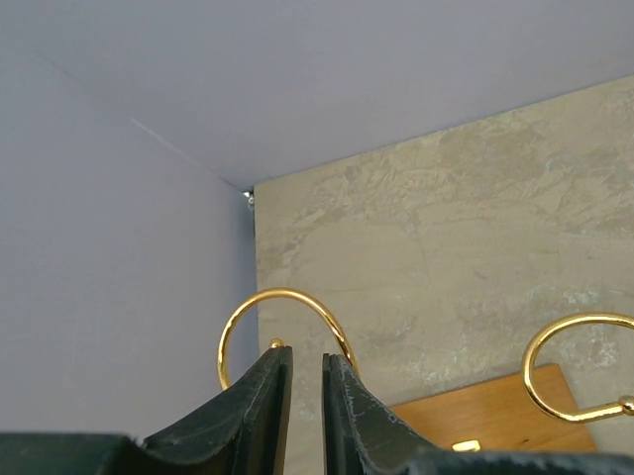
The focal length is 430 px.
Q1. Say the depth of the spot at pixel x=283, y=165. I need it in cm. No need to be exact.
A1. 56 cm.

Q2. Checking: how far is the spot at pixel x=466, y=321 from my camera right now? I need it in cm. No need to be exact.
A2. 45 cm.

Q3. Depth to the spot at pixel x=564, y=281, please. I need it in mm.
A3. 420 mm.

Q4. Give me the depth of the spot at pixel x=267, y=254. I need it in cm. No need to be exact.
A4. 57 cm.

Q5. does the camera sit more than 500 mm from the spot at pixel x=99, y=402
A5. No.

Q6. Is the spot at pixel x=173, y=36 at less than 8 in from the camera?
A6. No.

